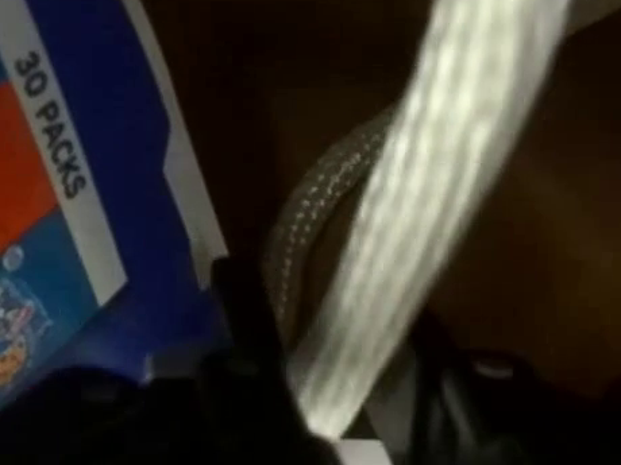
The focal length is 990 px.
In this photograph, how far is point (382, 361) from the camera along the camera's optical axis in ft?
0.507

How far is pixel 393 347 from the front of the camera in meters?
0.152

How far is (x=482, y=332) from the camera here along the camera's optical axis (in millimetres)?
317

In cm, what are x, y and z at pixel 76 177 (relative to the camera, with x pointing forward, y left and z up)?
(17.5, 4.2, 1.0)

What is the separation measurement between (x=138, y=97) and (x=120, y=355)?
0.054 meters

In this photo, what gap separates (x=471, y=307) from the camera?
32.1 centimetres

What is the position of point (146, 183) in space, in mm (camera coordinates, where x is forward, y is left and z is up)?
(192, 32, 10)

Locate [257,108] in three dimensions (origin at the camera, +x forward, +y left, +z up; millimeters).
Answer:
(367, 20, 46)

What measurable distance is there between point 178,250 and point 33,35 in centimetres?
6.3

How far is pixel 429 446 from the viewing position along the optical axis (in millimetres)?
144

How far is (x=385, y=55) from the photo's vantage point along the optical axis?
14.35 inches

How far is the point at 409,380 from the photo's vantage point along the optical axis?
0.150 metres

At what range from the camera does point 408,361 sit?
0.150 m

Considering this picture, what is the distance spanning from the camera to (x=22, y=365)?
0.179 metres
